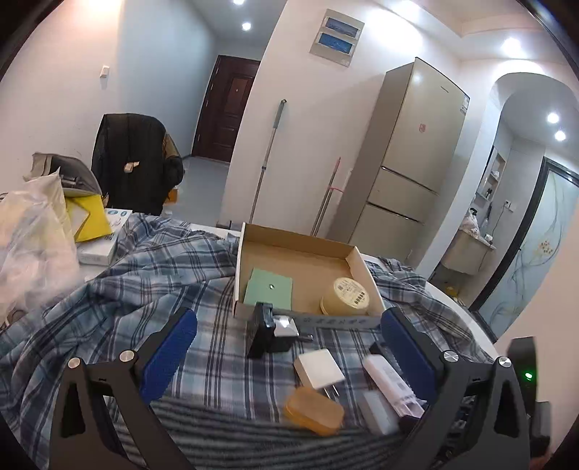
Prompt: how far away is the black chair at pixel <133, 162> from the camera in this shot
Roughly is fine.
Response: approximately 1.03 m

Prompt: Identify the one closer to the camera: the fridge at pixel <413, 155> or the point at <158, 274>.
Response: the point at <158, 274>

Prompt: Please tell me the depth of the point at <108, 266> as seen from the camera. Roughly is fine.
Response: approximately 0.26 m

